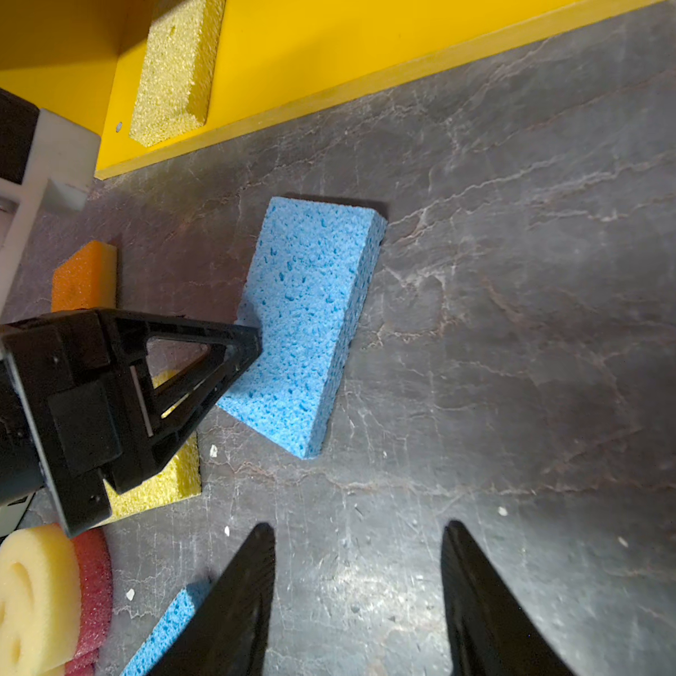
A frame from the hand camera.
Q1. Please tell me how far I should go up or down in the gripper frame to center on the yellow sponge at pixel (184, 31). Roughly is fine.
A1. up: 6 in

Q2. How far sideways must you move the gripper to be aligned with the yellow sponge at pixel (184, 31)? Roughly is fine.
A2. left: 5 in

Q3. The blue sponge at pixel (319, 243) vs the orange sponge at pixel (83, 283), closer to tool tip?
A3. the blue sponge

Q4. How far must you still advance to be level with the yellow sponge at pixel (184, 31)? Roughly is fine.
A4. 11 in

